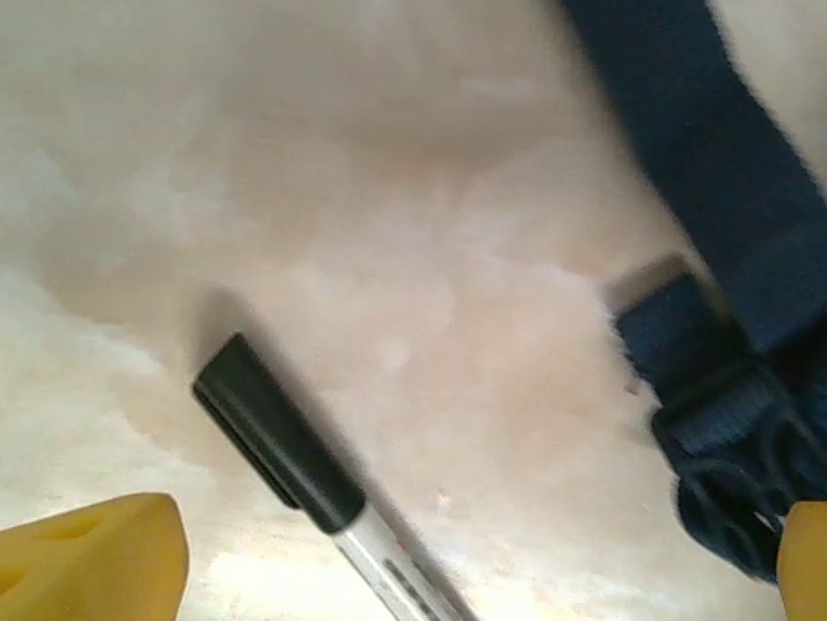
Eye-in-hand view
Suppose the robot is aiming for the pen seen at column 297, row 460 but is positioned above the strap seen at column 688, row 105 by mistake. To fix this, should it move left or right? Answer: Left.
Suppose a detector swapped the horizontal pixel positions of the strap seen at column 688, row 105 and the pen seen at column 297, row 460, with x growing rightward. Would the x-value it gives the strap seen at column 688, row 105 be too small or too large? Answer: Too small.
